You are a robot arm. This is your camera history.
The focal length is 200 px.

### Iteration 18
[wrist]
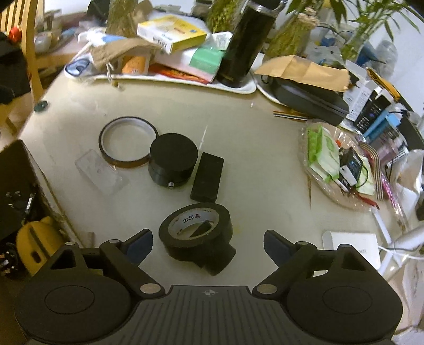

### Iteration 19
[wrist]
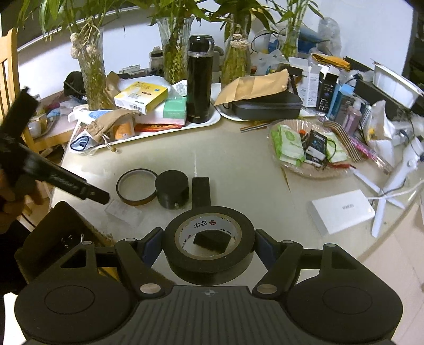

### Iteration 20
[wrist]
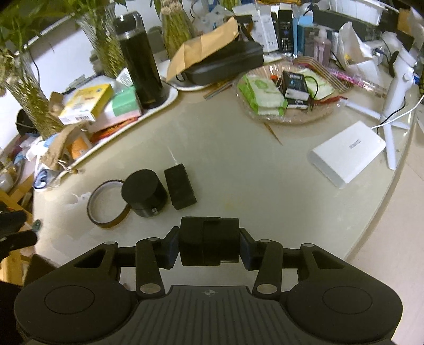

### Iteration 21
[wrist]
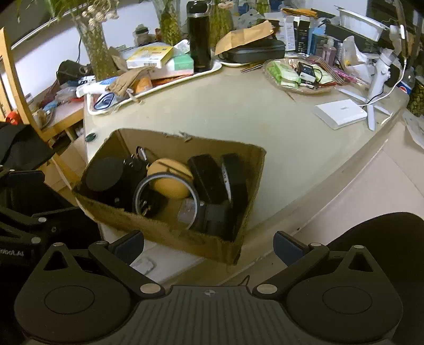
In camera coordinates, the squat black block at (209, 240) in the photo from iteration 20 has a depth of 11.4 centimeters.
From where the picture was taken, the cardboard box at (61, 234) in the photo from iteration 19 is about 24.8 centimeters away.
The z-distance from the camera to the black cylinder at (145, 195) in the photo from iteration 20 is 24.6 centimeters.
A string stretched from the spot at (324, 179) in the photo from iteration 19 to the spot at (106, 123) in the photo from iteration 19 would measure 52.4 centimeters.
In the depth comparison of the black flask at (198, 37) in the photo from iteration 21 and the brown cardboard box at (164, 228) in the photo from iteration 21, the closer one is the brown cardboard box.
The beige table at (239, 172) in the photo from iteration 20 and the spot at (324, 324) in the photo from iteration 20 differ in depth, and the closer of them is the spot at (324, 324) in the photo from iteration 20.
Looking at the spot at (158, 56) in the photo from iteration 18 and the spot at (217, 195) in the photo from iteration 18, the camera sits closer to the spot at (217, 195) in the photo from iteration 18.
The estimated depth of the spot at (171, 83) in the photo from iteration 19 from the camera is 54.7 centimeters.
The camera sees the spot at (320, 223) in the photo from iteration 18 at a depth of 29.1 centimeters.
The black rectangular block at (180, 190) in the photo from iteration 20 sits 27.5 centimeters from the camera.
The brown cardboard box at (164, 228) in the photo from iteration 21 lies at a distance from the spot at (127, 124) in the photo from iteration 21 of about 33.4 centimeters.
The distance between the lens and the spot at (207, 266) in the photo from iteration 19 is 10.2 centimeters.
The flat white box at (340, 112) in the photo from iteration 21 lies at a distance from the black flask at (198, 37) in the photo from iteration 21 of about 43.9 centimeters.
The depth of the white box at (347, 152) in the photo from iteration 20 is 25.4 centimeters.
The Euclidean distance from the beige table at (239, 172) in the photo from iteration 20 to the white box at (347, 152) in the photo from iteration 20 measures 18.0 centimeters.
